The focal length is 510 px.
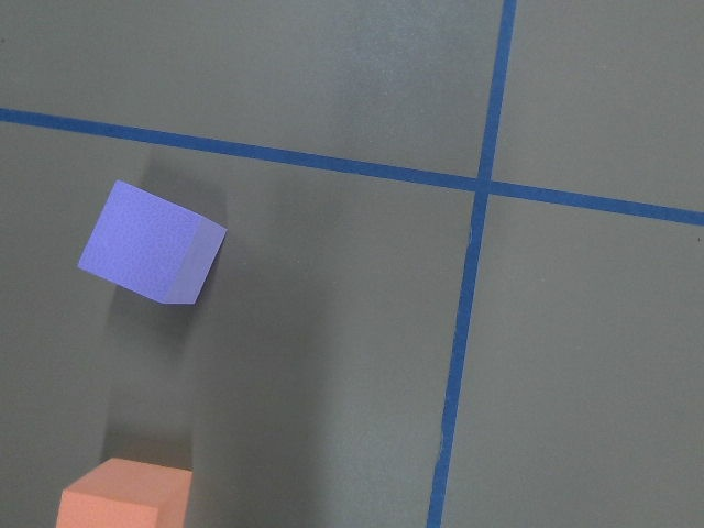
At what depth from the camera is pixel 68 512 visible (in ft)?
0.991

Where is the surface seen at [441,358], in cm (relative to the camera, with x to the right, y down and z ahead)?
(6.5, 7.0, 36.9)

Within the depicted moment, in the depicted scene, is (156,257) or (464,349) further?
(464,349)

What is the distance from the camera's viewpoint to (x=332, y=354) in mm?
370

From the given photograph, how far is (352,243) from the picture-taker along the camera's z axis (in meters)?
0.375

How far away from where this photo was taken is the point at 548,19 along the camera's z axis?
1.256 feet

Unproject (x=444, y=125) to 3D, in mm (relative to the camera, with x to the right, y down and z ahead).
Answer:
(69, -102, 379)

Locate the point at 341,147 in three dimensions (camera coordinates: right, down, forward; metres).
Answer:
(-0.008, -0.085, 0.379)

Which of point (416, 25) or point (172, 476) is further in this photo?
point (416, 25)

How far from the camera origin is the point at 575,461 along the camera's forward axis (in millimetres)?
363

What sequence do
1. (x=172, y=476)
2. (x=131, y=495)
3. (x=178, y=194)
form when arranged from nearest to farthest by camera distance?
(x=131, y=495)
(x=172, y=476)
(x=178, y=194)

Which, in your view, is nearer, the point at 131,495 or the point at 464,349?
the point at 131,495

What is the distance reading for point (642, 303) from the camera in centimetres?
36.9

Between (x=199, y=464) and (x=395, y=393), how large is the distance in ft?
0.495

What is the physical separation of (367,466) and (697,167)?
0.328m

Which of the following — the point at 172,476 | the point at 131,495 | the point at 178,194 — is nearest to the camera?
the point at 131,495

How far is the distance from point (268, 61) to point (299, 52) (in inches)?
0.95

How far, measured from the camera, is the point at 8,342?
37.4 centimetres

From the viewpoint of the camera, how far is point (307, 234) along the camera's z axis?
376 millimetres

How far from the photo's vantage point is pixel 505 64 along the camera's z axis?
1.250 feet

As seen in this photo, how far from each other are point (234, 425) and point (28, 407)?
0.153 meters

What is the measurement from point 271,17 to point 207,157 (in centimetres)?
11.8

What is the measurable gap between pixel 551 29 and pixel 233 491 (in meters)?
0.415
